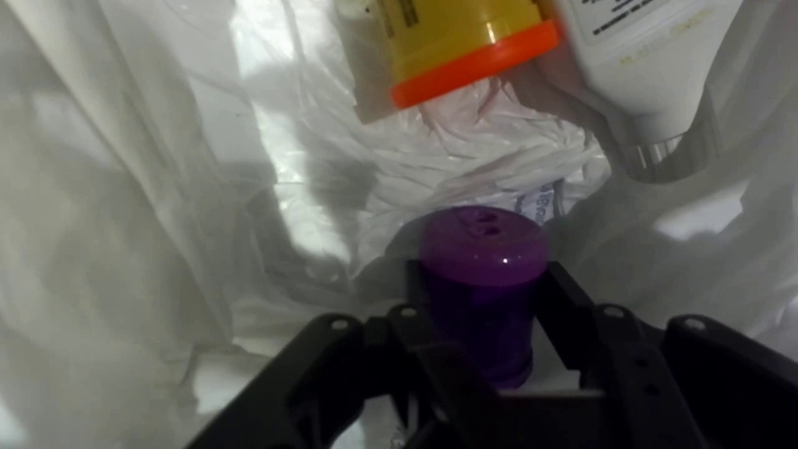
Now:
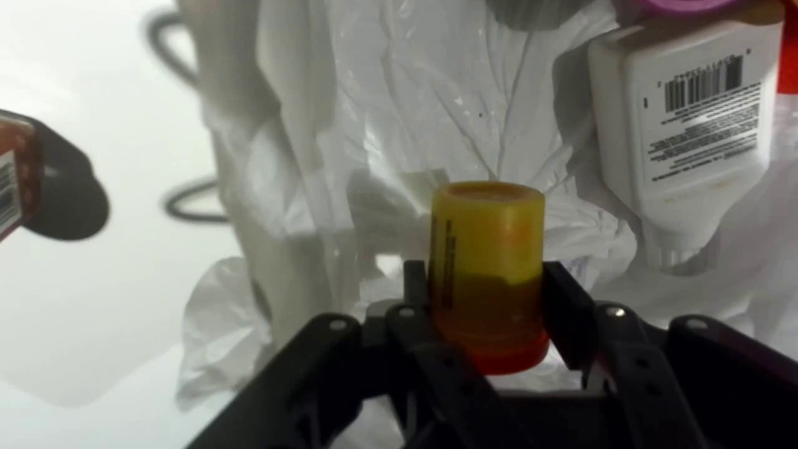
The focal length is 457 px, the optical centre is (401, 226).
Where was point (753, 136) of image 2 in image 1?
out of view
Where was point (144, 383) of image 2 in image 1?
out of view
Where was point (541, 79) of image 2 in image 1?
out of view
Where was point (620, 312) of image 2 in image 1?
on the gripper
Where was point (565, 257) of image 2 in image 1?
[530, 187]
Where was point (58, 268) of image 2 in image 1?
out of view
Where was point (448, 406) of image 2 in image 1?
on the gripper
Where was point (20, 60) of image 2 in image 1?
out of view
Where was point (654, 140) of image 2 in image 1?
out of view
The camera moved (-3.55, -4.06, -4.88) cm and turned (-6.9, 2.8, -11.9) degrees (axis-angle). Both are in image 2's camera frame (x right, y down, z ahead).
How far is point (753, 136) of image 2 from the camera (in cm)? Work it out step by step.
In image 1: out of view, so can't triangulate
Depth ≈ 16.9 cm
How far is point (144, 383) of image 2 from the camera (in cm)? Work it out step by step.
In image 1: out of view, so can't triangulate
Depth ≈ 26.4 cm
